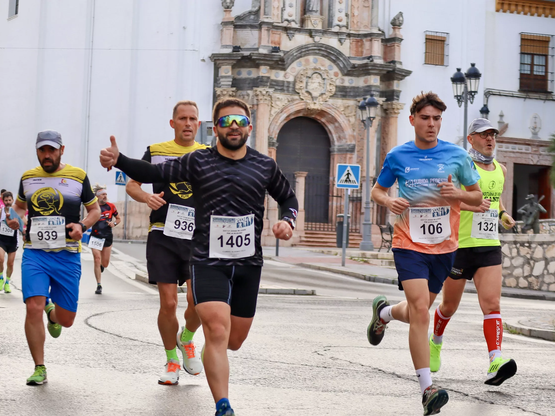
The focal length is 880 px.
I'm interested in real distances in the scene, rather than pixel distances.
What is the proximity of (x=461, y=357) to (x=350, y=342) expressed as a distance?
4.33ft

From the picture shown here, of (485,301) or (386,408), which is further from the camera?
(485,301)

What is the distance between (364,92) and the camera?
34336 millimetres

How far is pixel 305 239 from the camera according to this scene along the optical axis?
32.3 m

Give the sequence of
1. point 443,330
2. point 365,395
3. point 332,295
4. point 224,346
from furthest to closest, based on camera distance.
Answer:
point 332,295 > point 443,330 > point 365,395 > point 224,346

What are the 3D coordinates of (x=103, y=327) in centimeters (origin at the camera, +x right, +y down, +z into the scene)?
(-191, 131, 964)

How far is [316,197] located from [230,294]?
1162 inches

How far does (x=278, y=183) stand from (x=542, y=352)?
4.33 m

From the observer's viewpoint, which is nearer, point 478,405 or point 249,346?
point 478,405

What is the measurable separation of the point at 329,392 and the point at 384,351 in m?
2.36

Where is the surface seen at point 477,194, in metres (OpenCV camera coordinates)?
(1.45, -0.10, 6.35)

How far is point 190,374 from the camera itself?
6974 millimetres

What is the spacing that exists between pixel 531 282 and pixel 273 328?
33.6ft

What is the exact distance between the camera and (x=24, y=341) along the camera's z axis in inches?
331

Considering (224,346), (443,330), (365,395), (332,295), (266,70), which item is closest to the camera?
(224,346)

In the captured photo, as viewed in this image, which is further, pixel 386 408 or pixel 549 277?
pixel 549 277

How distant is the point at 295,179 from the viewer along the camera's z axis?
3167 centimetres

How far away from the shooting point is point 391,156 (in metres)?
6.31

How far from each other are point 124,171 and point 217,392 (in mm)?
1431

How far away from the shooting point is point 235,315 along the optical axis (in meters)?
5.38

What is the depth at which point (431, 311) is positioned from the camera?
13.0m

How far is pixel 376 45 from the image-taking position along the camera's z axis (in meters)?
34.3

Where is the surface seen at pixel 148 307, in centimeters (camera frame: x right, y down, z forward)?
(-179, 137, 1217)
